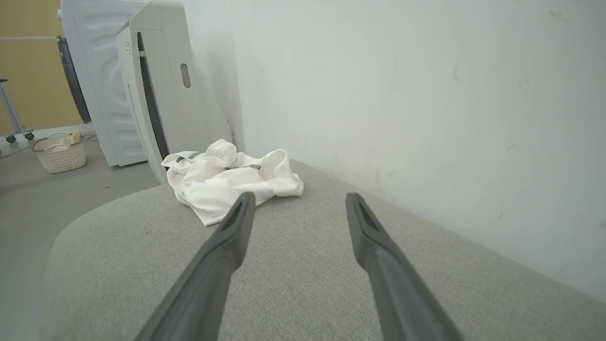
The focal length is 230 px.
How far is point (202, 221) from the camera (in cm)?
34.9
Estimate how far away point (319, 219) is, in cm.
35.9
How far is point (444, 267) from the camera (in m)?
0.285
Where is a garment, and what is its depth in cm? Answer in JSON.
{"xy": [227, 180], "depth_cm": 37.6}
